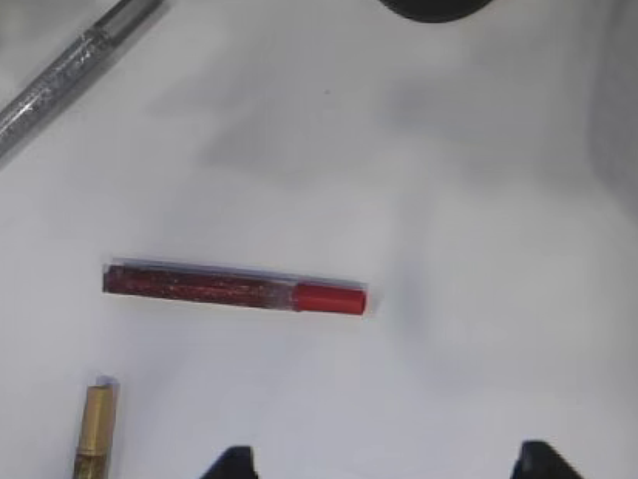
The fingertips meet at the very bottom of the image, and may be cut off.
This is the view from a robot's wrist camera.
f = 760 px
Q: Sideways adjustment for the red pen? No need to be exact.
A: 66 millimeters left
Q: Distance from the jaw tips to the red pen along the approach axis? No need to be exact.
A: 232 millimeters
